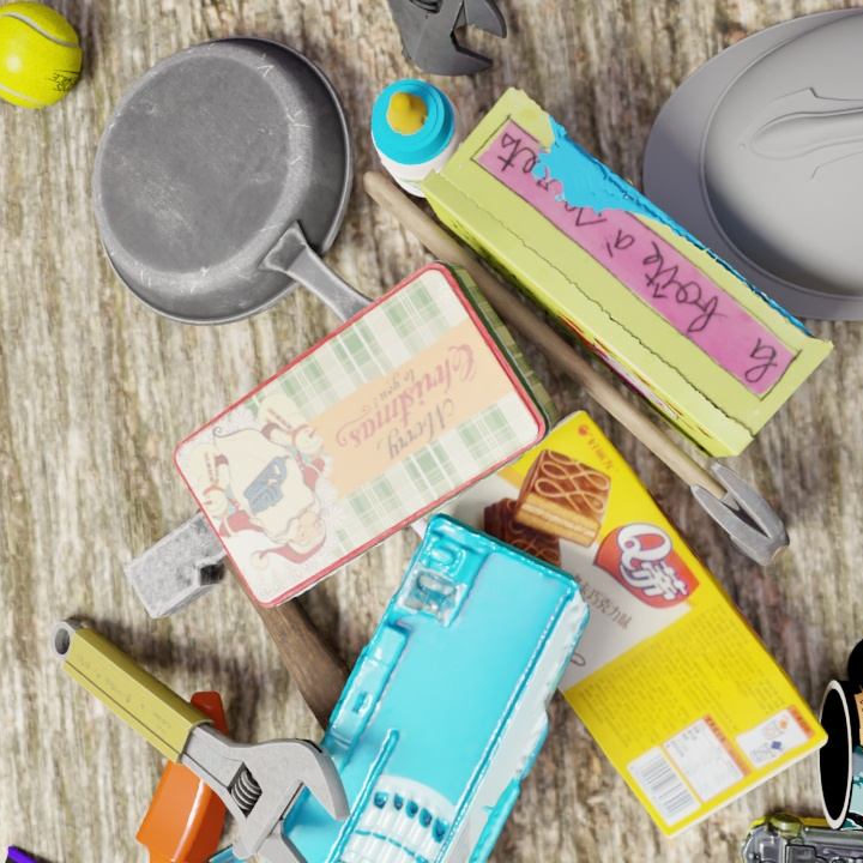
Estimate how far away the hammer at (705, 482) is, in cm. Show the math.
Edges: (377, 171), (781, 555)
True size across the view ≈ 32.7 cm
Apparent size = √((781 − 377)² + (555 − 171)²) = 557 px
Focal length ≈ 1100 px
Depth = focal length × true size / apparent size = 1100 × 32.7 / 557 = 64.6 cm
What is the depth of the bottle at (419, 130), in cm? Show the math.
Edges: (415, 79), (415, 196)
True size across the view ≈ 6.7 cm
Apparent size = 196 − 79 = 117 px
Depth = focal length × true size / apparent size = 1100 × 6.7 / 117 = 63.0 cm
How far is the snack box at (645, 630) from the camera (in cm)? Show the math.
Edges: (515, 460), (753, 790)
True size across the view ≈ 24.0 cm
Apparent size = √((753 − 515)² + (790 − 460)²) = 407 px
Depth = focal length × true size / apparent size = 1100 × 24.0 / 407 = 64.9 cm
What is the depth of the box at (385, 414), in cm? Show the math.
Edges: (210, 527), (509, 338)
True size across the view ≈ 19.9 cm
Apparent size = √((509 − 210)² + (527 − 338)²) = 354 px
Depth = focal length × true size / apparent size = 1100 × 19.9 / 354 = 61.8 cm
